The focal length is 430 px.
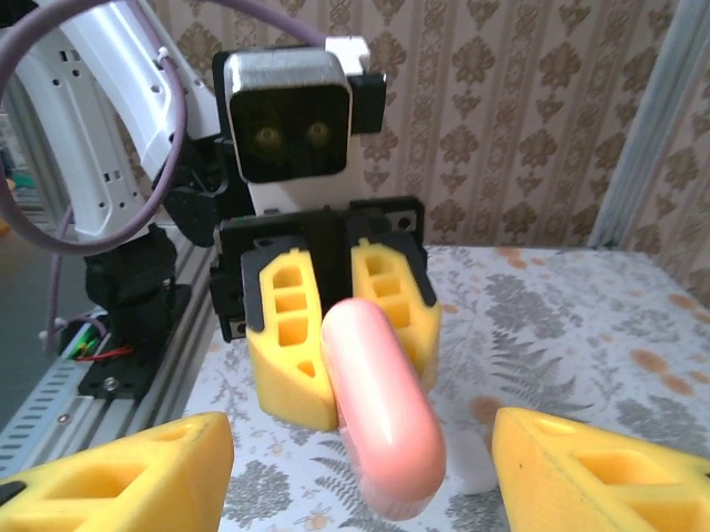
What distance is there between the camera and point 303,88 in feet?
0.46

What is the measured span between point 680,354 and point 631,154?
384mm

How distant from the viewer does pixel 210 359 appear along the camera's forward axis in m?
0.51

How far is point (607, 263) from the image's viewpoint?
2.422 ft

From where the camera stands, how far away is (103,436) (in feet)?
1.37

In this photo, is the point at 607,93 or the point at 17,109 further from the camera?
the point at 607,93

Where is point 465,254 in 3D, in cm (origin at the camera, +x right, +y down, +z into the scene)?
(18.3, -1.9, 74.2)

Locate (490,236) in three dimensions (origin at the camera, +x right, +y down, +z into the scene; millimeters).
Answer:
(262, -57, 855)

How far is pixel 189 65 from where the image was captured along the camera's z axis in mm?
309

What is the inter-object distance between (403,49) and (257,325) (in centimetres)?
64.5

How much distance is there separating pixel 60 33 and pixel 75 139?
3.29 inches

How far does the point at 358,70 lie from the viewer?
16.7cm

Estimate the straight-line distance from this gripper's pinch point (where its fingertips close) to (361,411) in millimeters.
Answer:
15

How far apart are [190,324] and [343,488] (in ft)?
0.98

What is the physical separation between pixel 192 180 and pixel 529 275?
56.6 centimetres

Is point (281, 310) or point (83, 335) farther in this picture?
point (83, 335)

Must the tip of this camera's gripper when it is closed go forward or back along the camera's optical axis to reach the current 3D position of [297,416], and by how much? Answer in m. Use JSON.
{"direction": "forward", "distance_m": 0.045}

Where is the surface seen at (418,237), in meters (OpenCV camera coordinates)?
(0.029, -0.014, 0.210)

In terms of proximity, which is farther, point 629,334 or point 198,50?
point 198,50

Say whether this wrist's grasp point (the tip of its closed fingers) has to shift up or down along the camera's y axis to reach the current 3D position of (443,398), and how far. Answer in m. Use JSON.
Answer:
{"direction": "down", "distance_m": 0.110}

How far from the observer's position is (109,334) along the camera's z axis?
53.8cm

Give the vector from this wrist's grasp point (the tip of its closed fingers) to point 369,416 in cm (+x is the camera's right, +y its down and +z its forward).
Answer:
(0.2, 0.1, 1.2)

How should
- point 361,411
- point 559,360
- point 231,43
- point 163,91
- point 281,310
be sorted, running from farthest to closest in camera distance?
point 231,43 → point 559,360 → point 163,91 → point 281,310 → point 361,411

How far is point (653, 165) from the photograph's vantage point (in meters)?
0.75

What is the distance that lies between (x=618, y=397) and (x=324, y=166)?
481 millimetres

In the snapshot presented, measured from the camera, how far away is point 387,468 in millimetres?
100

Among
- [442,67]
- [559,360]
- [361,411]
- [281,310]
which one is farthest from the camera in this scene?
[442,67]
